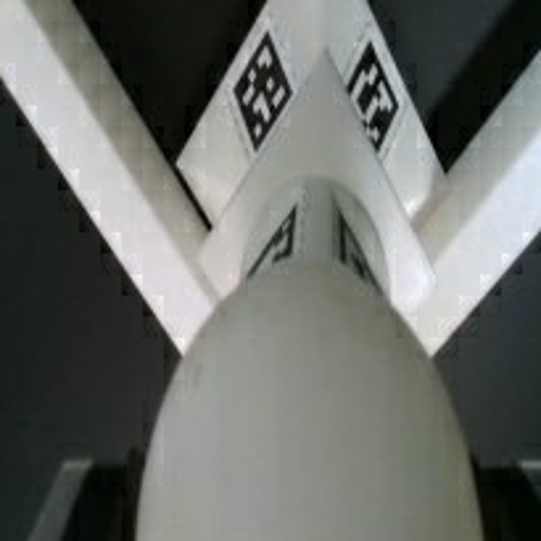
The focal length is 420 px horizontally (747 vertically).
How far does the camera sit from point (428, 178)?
177 millimetres

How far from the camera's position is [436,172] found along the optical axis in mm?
179

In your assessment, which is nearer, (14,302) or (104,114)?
(104,114)

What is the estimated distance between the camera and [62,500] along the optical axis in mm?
83

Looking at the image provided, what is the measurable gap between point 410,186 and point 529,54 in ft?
0.191

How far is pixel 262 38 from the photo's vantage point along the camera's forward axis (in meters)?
0.169

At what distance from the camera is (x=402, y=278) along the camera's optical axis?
0.135 meters

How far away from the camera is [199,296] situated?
17.6cm

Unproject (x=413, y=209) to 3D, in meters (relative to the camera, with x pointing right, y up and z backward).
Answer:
(0.060, 0.014, -0.176)

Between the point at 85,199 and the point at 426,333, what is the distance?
0.143 metres

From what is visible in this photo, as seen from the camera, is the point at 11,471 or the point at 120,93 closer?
the point at 120,93

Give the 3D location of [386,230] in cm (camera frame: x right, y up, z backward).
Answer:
(3.7, 0.7, -13.2)

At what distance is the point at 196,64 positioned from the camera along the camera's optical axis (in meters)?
0.183

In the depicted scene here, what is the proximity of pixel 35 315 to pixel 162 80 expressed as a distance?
0.101 m

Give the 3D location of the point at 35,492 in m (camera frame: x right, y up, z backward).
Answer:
(-0.139, -0.074, -0.248)

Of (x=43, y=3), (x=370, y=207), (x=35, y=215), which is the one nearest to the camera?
(x=370, y=207)

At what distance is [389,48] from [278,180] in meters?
0.077

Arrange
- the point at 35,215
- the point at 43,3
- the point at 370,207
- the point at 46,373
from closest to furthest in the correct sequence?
the point at 370,207, the point at 43,3, the point at 35,215, the point at 46,373

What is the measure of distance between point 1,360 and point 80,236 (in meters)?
0.066

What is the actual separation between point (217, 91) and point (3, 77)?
81mm

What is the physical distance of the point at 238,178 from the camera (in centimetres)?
17.7

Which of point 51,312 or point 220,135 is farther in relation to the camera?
point 51,312

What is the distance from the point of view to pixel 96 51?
17.8 centimetres
